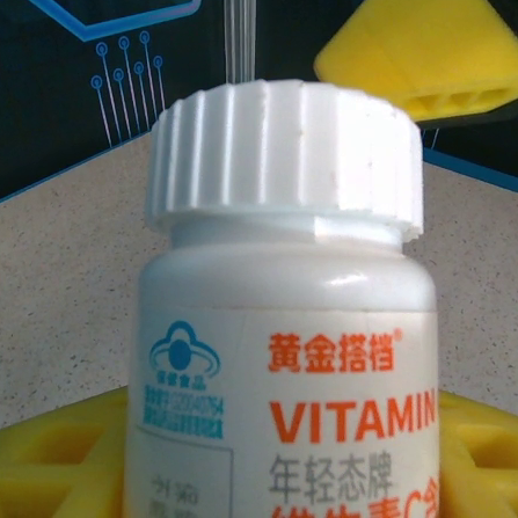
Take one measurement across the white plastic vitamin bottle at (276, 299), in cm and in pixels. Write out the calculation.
Actual size ≈ 3.6 cm
Edge pixels: (140, 299), (435, 299)
Apparent size = 435 − 140 = 295 px
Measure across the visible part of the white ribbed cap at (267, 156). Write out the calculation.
Actual size ≈ 3.6 cm
Edge pixels: (152, 152), (420, 163)
Apparent size = √((420 − 152)² + (163 − 152)²) = 268 px
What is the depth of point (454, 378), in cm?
36.4
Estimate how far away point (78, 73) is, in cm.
58.2
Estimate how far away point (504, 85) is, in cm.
12.6
